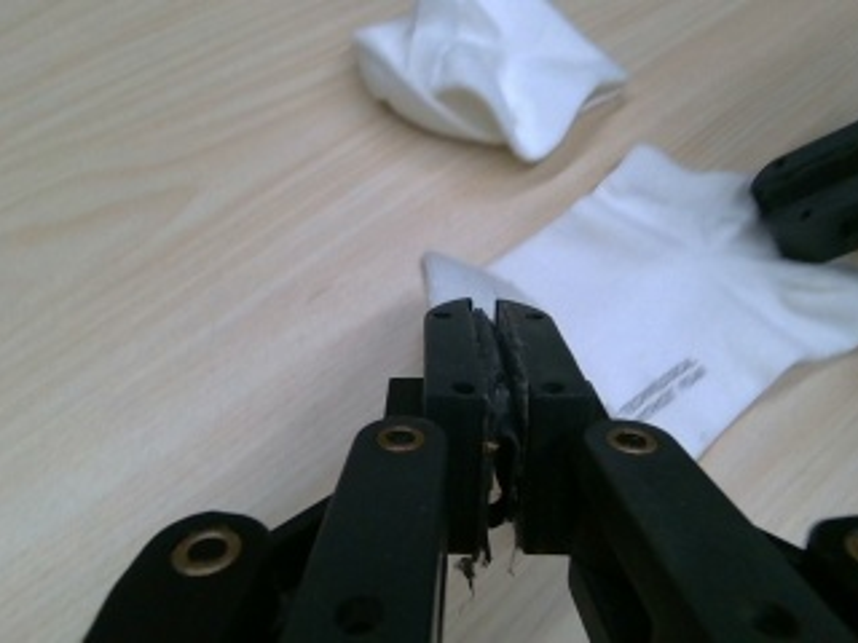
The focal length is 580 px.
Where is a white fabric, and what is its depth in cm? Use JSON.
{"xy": [483, 68], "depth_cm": 20.5}
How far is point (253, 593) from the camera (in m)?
0.055
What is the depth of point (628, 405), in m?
0.165
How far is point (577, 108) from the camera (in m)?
0.211
